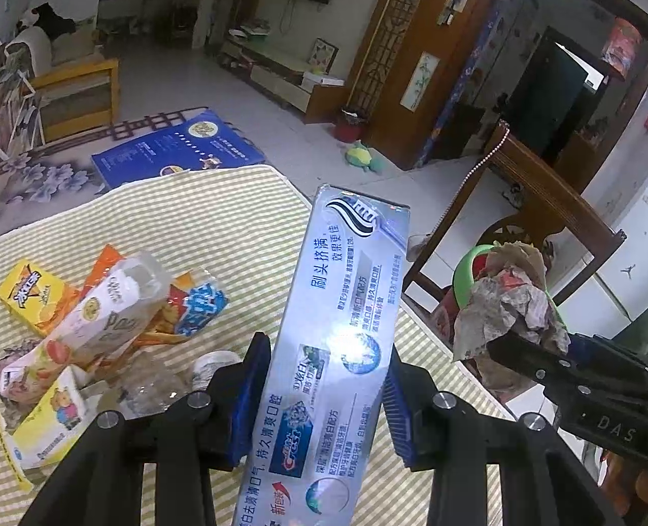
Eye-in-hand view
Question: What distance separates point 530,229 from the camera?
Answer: Point 530,229 sits about 61.5 centimeters away.

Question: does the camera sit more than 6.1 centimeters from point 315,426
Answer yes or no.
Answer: yes

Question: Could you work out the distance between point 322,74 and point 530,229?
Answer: Roughly 240.7 centimeters.

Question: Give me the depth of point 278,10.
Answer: Somewhere near 255.9 centimeters.

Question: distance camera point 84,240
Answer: Estimated at 29.6 centimeters.

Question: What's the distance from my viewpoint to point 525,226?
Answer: Maybe 62.0 centimeters.

